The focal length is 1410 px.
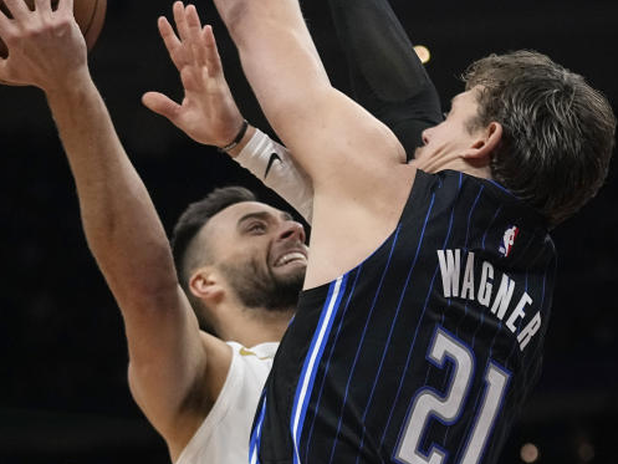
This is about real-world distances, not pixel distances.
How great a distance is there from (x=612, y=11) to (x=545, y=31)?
809 mm

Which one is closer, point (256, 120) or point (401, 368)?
point (401, 368)

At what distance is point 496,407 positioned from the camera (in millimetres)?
2485

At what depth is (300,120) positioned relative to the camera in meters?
2.45

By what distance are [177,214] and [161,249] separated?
1315 cm

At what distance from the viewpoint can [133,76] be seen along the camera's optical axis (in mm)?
17044

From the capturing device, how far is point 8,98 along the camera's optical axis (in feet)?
61.1

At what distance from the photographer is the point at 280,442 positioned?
2.34 meters

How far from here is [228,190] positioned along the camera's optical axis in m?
3.68

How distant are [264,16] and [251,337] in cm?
105

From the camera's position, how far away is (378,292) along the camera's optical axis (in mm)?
2341

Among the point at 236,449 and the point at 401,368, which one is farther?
the point at 236,449

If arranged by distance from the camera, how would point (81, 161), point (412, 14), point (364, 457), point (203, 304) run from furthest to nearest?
1. point (412, 14)
2. point (203, 304)
3. point (81, 161)
4. point (364, 457)

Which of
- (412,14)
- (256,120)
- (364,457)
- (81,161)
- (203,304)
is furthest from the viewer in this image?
(412,14)

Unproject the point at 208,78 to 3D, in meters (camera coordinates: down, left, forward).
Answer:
(-0.32, 0.21, 2.99)

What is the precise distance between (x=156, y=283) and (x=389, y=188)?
0.70 m

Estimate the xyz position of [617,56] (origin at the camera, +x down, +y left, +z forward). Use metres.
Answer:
(-2.16, -3.80, 17.65)

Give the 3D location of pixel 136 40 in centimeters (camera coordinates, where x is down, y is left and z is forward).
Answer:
(-195, 176, 1444)

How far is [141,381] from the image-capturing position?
299cm

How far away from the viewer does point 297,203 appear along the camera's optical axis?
3106 mm

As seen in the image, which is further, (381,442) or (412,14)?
(412,14)

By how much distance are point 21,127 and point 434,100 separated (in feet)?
54.2

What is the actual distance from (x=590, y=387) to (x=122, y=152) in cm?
1505
